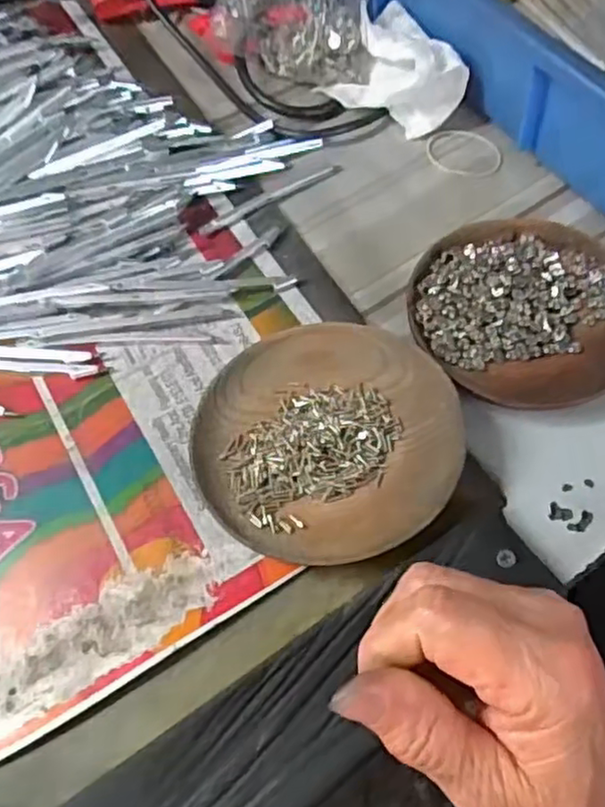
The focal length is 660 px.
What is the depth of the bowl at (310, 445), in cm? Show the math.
Opposite edges: (188, 445), (466, 445)
True size ≈ 12.5 cm
Size in the image = 466 - 188 = 278 px
Distance = focal length · true size / size in the image = 660 · 12.5 / 278 = 29.7 cm
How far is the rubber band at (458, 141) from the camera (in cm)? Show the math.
Opposite edges: (425, 153), (502, 153)
True size ≈ 4.8 cm
Size in the image = 502 - 425 = 77 px
Distance = focal length · true size / size in the image = 660 · 4.8 / 77 = 41.1 cm
